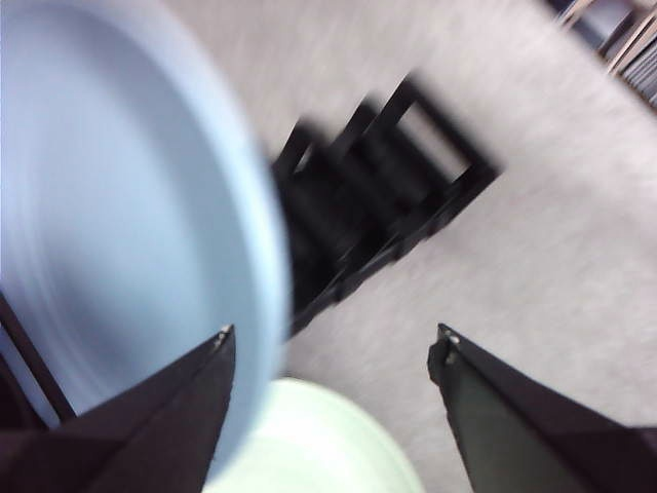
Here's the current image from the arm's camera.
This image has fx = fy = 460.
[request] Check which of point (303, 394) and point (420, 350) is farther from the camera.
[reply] Point (420, 350) is the more distant one.
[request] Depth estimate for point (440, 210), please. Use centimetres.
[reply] It's about 36.9 cm away.
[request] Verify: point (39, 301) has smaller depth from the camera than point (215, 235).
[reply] No.
